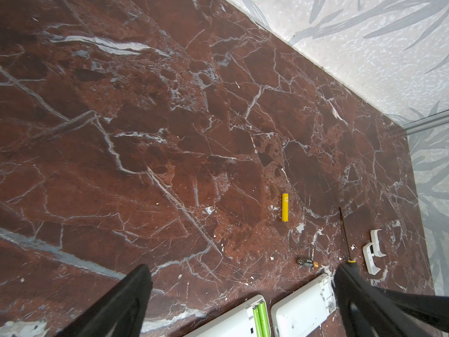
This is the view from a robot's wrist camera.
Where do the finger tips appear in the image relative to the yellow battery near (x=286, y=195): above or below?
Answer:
Below.
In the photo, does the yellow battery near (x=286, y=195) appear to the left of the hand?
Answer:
No.
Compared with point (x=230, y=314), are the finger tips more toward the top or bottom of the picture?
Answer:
Top.
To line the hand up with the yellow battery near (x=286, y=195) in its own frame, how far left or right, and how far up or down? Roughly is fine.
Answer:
8 cm to the right / 10 cm down.
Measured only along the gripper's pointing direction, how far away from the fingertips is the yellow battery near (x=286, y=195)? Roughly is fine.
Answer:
21 cm.
